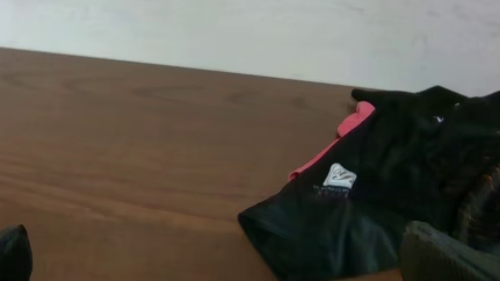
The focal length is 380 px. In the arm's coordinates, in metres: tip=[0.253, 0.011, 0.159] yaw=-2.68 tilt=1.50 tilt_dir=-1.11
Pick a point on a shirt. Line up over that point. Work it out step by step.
Shirt: at (425, 189)
Where the gripper would land: below the picture
Offset right in the picture ≈ 0.213 m
Offset up in the picture ≈ 0.220 m
Picture right, in the arm's axes = (cos(yaw), sin(yaw)) = (cos(-2.68), sin(-2.68)) = (-0.895, -0.445)
Picture up, in the arm's axes = (-sin(yaw), cos(yaw)) = (0.445, -0.895)
Move = offset right · picture right + offset up · picture up = 0.213 · (-0.895, -0.445) + 0.220 · (0.445, -0.895) = (-0.093, -0.292) m
Target = tip + move = (0.253, 0.011) + (-0.093, -0.292) = (0.160, -0.281) m
Distance to move = √((-0.093)² + (-0.292)²) = 0.306 m
Lined up before the move (within 0.02 m)? 0.306 ≥ 0.02, so no
